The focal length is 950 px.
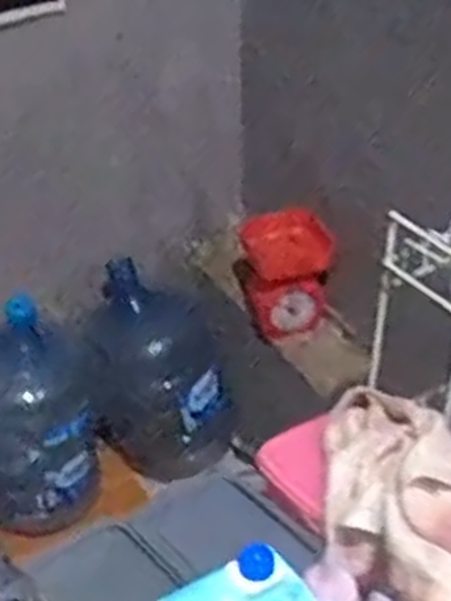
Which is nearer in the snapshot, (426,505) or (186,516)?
(426,505)

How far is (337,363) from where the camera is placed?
1768 millimetres

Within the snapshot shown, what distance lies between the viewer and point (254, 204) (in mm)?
2154

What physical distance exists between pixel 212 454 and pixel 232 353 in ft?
0.73

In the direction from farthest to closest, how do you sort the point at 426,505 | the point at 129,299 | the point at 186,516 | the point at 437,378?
the point at 129,299, the point at 437,378, the point at 186,516, the point at 426,505

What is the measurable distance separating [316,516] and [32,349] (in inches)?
44.28

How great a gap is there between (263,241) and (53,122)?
0.46 m

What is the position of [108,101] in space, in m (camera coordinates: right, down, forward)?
(-0.223, -0.375, 1.836)

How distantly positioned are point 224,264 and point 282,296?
19.9 centimetres

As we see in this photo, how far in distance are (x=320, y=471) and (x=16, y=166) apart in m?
1.17

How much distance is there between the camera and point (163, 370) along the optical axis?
192.7cm

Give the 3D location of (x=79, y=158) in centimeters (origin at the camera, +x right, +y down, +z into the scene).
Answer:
(-28.0, -27.1, 184.2)

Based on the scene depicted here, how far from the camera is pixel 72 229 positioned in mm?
1898

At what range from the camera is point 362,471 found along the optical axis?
76.5 cm

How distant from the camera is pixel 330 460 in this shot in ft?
2.62

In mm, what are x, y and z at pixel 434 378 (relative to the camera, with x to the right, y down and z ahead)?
(206, 77, 953)

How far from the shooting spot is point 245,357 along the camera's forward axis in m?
1.99

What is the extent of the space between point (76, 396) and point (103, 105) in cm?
56.1

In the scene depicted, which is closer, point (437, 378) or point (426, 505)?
point (426, 505)

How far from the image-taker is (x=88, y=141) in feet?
6.10

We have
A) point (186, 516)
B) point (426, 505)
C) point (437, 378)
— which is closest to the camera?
point (426, 505)

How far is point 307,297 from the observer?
183.6cm
